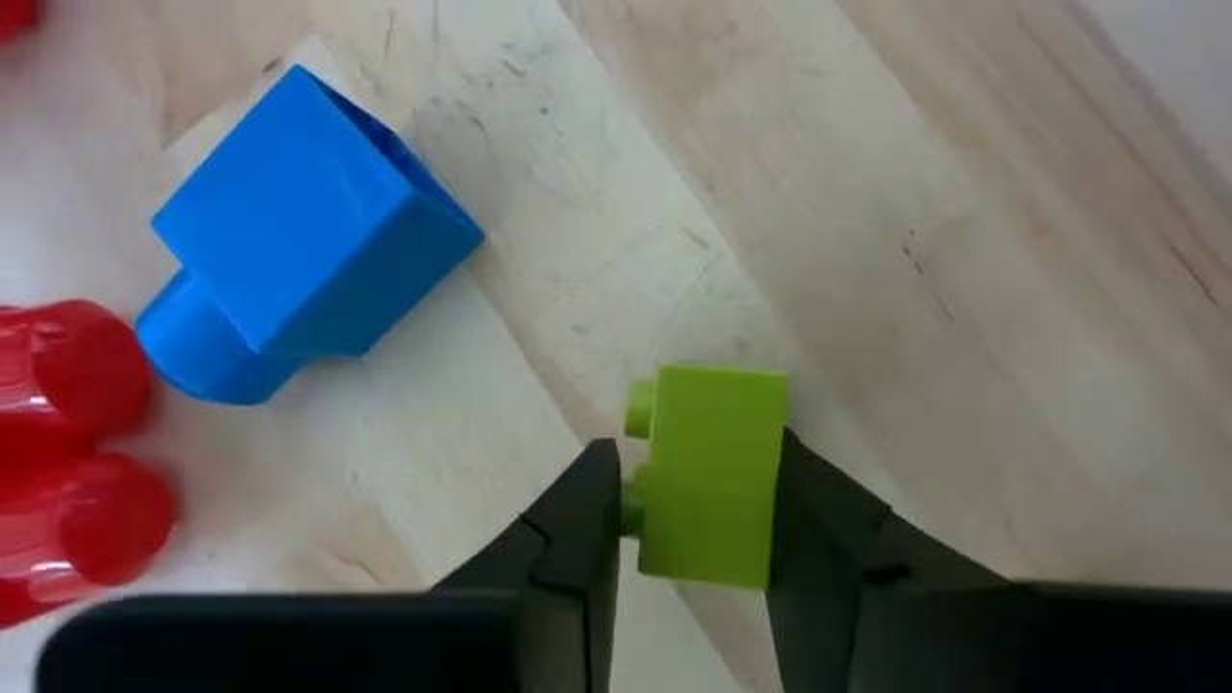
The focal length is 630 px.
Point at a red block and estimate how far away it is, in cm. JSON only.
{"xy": [68, 462], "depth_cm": 11.9}
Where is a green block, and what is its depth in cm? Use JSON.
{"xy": [707, 474], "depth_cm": 9.0}
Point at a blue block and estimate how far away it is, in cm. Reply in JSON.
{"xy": [305, 231], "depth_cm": 9.9}
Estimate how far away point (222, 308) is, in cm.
10.1
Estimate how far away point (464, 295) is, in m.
0.128
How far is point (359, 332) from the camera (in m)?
0.120
